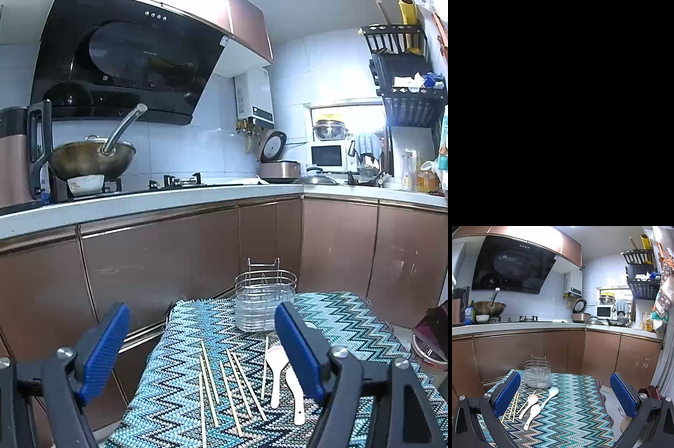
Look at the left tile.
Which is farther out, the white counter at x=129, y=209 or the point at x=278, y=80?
From the camera's viewpoint, the farther of the white counter at x=129, y=209 and the point at x=278, y=80 is the point at x=278, y=80.
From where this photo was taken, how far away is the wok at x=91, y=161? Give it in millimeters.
The wok at x=91, y=161 lies at roughly 612 mm from the camera.
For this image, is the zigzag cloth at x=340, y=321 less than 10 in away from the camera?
Nope.
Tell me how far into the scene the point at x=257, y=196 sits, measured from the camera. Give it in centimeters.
The depth of the point at x=257, y=196 is 94.0 cm.
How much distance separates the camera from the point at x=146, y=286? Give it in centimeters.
The camera sees the point at x=146, y=286 at a depth of 60.4 cm.
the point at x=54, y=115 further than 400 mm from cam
Yep.
